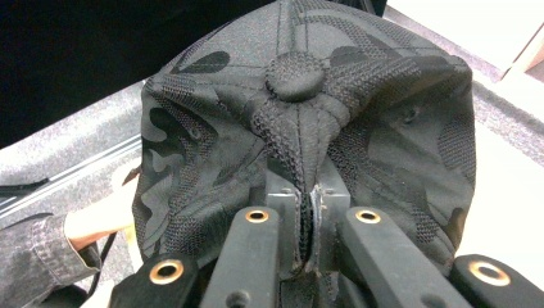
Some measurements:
the spot at (511, 37) depth estimate: 1.129 meters
straight-line distance the spot at (36, 152) to the spot at (511, 37): 2.187 meters
the spot at (365, 141) vs the spot at (55, 60) closest: the spot at (365, 141)
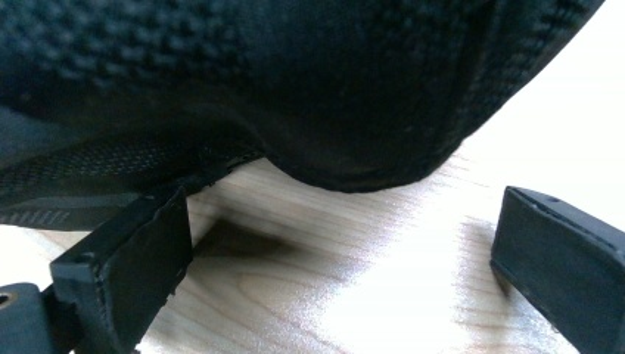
the spot at (587, 195) depth estimate: 0.111 meters
straight-line distance the spot at (531, 126) to the spot at (320, 233): 0.093 meters
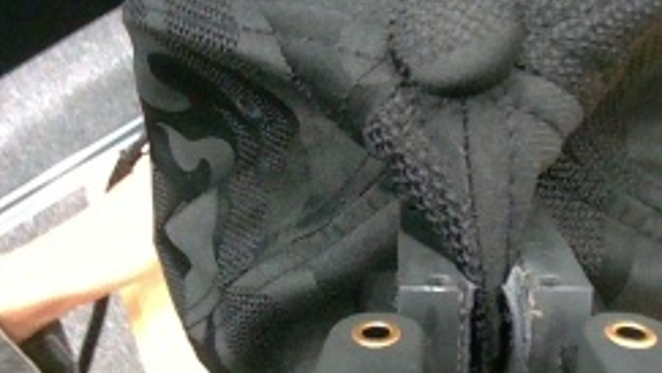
the spot at (235, 208) depth estimate: 0.129 meters
straight-line distance the spot at (123, 230) to the spot at (271, 17): 0.296 meters
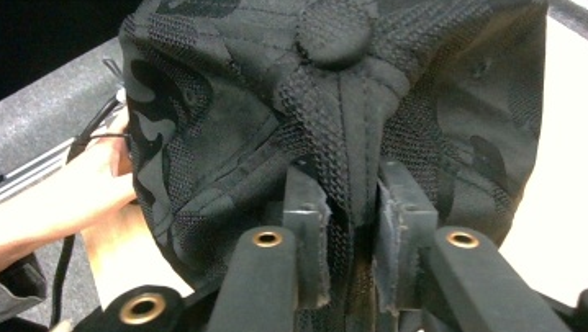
the spot at (71, 41) depth estimate: 1.234 meters
straight-line distance the spot at (575, 141) to the spot at (20, 4): 1.331 meters
